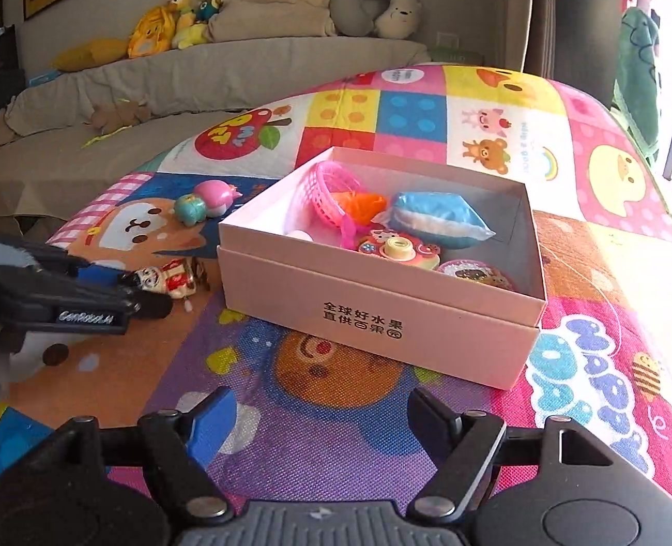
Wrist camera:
1. Kindly provide the distance between the spot at (592,159) and the spot at (212,30). Give it in centimeters.
129.6 cm
2. How far back from the lens is the spot at (291,357)? Give it in centimeters.
23.2 cm
3. Of the two, the spot at (77,41) and the spot at (592,159), which is closest to the camera?
the spot at (592,159)
4. Give me the direct distance from the spot at (77,41) to the spot at (480,335). Give it in centimeters.
233.7 cm
5. Tell me the distance between the spot at (291,357) and the spot at (391,101). Give it in centimeters.
43.8 cm
6. What's the distance to the spot at (496,428) from the camera position? Give it in centimeters.
8.2 cm
7. How far back from the lens is the spot at (480,335)? Give it in centimeters.
19.7 cm
